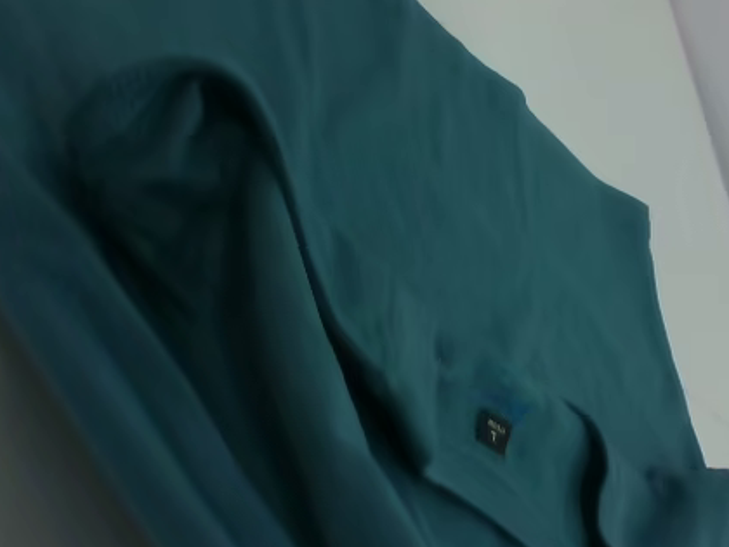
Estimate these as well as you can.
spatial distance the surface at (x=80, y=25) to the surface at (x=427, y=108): 21.5 centimetres
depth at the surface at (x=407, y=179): 44.3 centimetres
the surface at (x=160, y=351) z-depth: 25.8 centimetres
